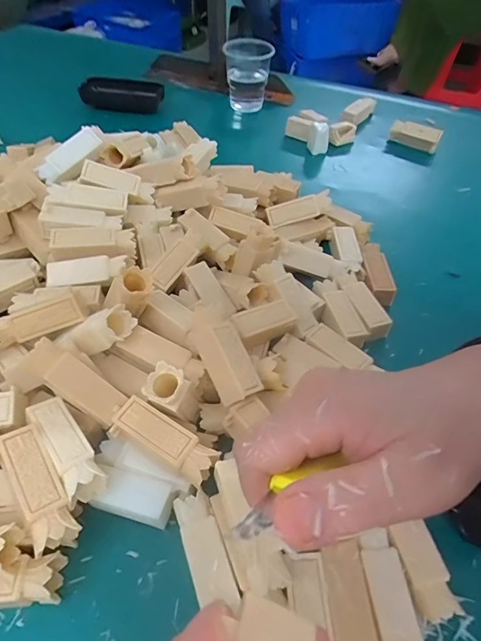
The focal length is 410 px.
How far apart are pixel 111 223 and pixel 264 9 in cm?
210.5

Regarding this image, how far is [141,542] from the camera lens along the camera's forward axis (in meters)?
0.227

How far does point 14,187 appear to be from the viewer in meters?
0.312

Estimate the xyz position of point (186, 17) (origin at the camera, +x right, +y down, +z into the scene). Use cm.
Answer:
(-27.4, -153.1, 206.2)

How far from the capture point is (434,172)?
497 mm

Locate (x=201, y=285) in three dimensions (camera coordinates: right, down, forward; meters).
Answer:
(-0.030, -0.027, 0.308)

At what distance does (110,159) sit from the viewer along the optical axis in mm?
371

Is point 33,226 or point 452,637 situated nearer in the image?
point 452,637

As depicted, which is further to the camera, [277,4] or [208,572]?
[277,4]

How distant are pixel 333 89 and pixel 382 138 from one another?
5.86 inches

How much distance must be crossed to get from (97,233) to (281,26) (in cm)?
206.3

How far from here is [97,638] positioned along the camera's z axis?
20.0cm

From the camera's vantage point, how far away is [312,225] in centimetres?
38.3

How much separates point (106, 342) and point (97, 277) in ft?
0.217

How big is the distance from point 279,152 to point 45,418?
0.428 metres

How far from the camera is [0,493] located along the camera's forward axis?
224 millimetres

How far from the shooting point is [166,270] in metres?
0.309

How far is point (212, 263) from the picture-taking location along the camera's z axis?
1.129ft

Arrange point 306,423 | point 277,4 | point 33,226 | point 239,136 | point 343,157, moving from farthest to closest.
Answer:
point 277,4, point 239,136, point 343,157, point 33,226, point 306,423

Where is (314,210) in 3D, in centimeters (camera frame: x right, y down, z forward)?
(6.8, -10.1, 37.5)

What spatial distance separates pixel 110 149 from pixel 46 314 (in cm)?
17.5

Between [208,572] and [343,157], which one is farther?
[343,157]

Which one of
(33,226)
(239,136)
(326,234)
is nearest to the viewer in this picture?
(33,226)
